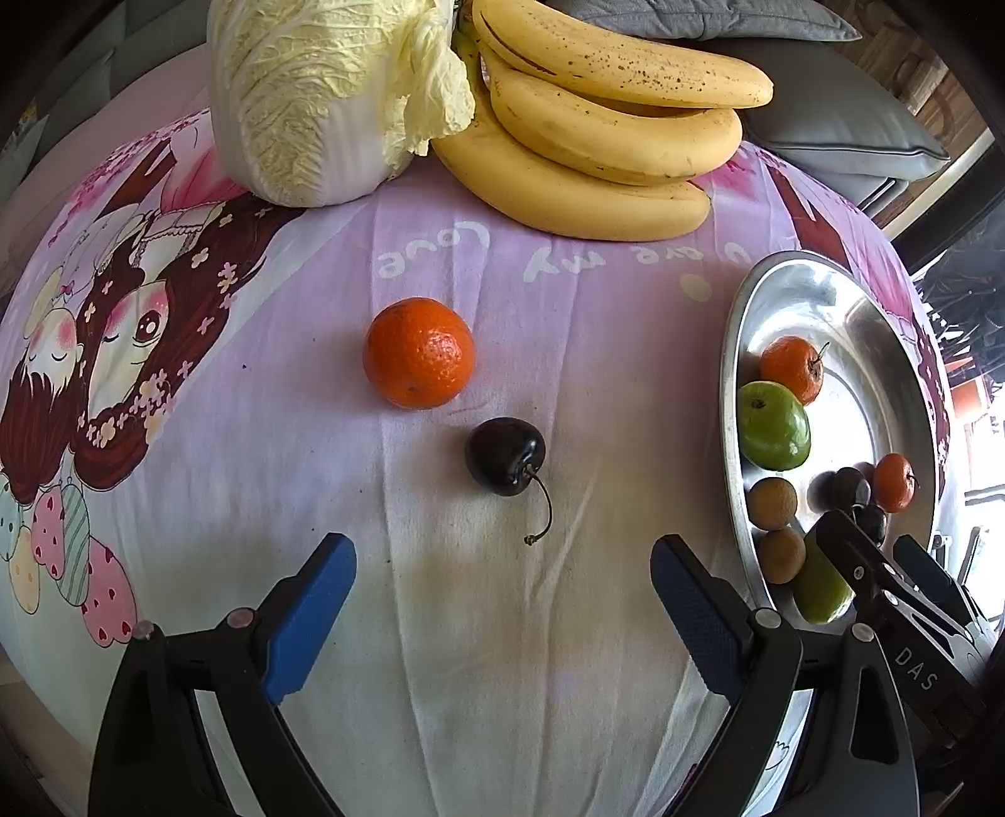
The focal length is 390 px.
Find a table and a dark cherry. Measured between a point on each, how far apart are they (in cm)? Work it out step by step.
Table: at (502, 660), depth ~ 12.4 cm
Dark cherry: at (506, 457), depth ~ 12.8 cm
Gap across the image ~ 7.5 cm
Depth gap = 12.8 - 12.4 = 0.4 cm
Distance = sqrt(gap across the image**2 + depth gap**2) = sqrt(7.5**2 + 0.4**2) = 7.5 cm
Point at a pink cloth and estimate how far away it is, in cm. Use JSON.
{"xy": [564, 302], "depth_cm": 16.1}
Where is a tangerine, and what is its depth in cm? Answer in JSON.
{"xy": [418, 352], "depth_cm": 11.7}
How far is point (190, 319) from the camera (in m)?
0.142
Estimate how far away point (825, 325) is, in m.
0.173
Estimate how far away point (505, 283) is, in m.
0.159
